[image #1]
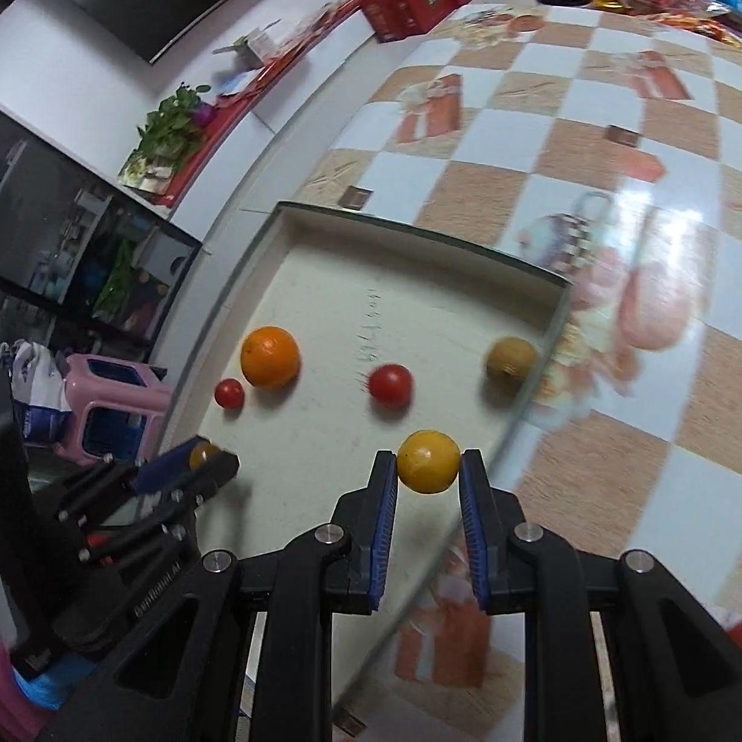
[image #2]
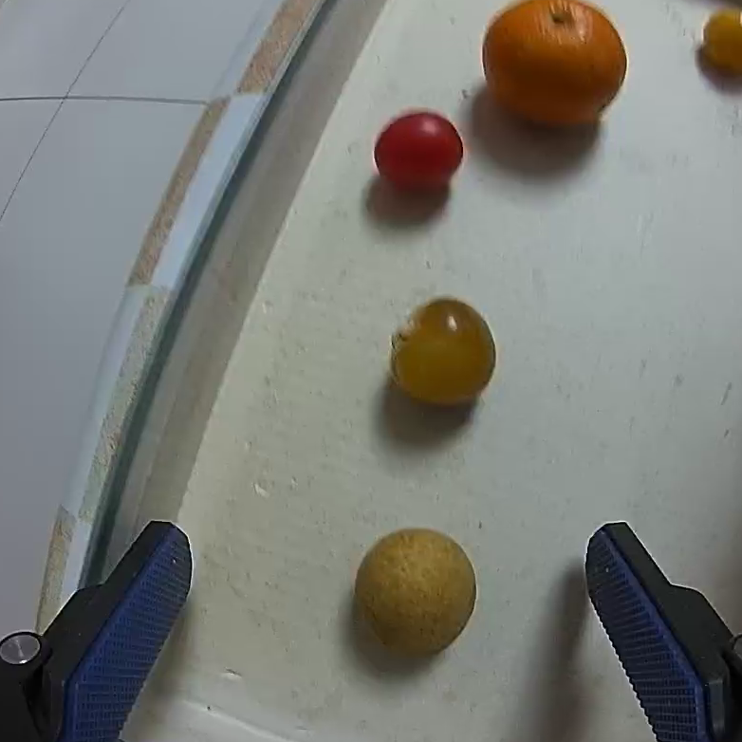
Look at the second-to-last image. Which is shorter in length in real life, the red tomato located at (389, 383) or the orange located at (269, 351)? red tomato
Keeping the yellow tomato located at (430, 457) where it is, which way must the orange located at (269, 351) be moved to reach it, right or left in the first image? right
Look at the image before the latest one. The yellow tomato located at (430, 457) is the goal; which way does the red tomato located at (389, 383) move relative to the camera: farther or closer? closer
